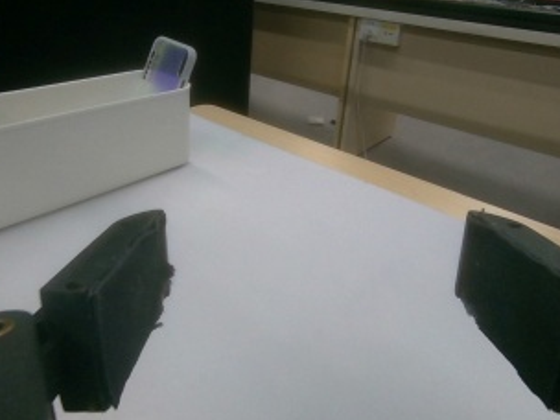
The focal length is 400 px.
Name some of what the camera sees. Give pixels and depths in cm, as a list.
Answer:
- bin (43, 146): 34.8 cm

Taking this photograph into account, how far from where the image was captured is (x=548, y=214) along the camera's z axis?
69.76 inches

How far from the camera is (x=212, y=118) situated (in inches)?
26.93

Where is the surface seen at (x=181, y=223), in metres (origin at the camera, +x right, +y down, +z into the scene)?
(-0.094, 0.013, 0.382)

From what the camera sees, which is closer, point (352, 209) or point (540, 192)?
point (352, 209)

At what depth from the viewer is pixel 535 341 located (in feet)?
0.248

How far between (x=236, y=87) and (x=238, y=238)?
126.7 cm

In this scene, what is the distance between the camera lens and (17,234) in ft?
1.159

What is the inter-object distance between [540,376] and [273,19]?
2.086 m

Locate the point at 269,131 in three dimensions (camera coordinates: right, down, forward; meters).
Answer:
(-0.016, -0.126, 0.645)

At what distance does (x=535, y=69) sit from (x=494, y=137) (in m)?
0.281

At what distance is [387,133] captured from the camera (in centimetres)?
237.0

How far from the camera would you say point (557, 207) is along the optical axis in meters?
1.838

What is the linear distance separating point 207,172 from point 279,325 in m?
0.241

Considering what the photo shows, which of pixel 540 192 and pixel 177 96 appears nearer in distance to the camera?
pixel 177 96

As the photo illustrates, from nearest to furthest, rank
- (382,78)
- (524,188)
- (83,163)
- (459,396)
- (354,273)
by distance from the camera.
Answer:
(459,396) → (354,273) → (83,163) → (382,78) → (524,188)

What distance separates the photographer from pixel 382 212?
419 mm

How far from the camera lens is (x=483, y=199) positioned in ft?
6.091
